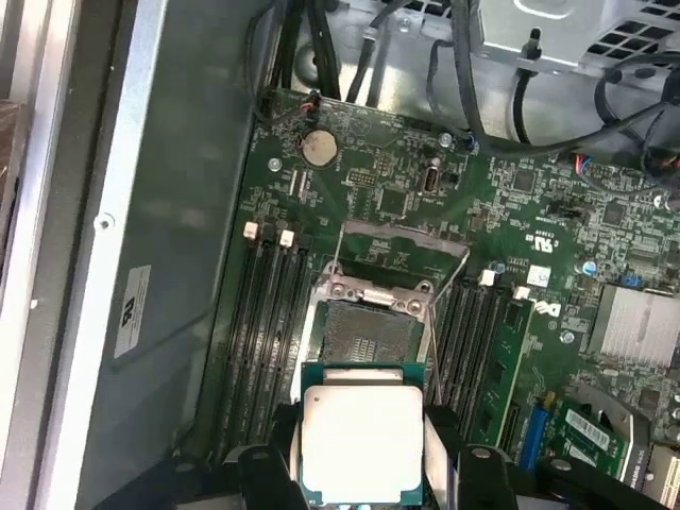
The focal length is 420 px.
[request] In three-dimensional space, how far apart are the cpu near (x=363, y=440) and the socket near (x=367, y=335)? A rough figure will do.
[reply] 110 mm
[request] how about the socket near (x=367, y=335), is it farther than 500 mm from the camera
[reply] No
[request] Are the camera and the cpu near (x=363, y=440) separated by more than 200 mm?
[reply] No
[request] How far into the scene is point (x=237, y=188), counting from the camera? A rough figure will do.
[reply] 245 mm
[request] I need to know which is nearer the camera, point (x=223, y=470) or point (x=375, y=56).
[reply] Point (x=223, y=470)
[request] Pick the nearer of point (x=141, y=125) and point (x=356, y=135).
[reply] Point (x=141, y=125)
